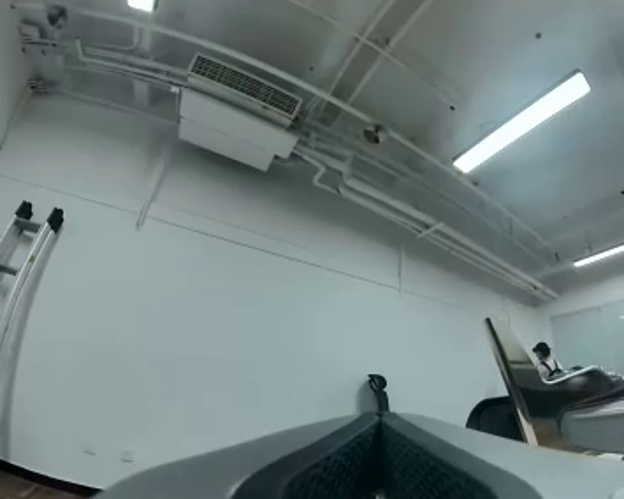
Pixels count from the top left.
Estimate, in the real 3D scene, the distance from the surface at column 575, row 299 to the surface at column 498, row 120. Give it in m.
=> 9.234 m
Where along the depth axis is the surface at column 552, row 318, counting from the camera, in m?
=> 8.577 m
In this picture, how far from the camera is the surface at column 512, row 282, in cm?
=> 769.9 cm
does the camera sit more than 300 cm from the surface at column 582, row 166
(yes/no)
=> yes
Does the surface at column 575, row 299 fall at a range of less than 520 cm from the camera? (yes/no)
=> no
